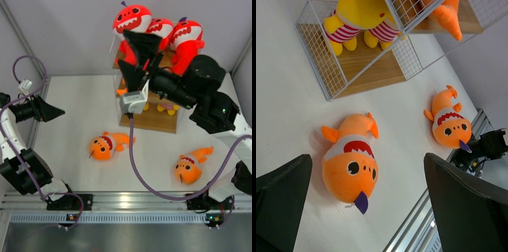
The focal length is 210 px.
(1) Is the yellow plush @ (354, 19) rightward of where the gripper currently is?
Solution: no
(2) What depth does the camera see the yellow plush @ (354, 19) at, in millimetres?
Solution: 418 millimeters
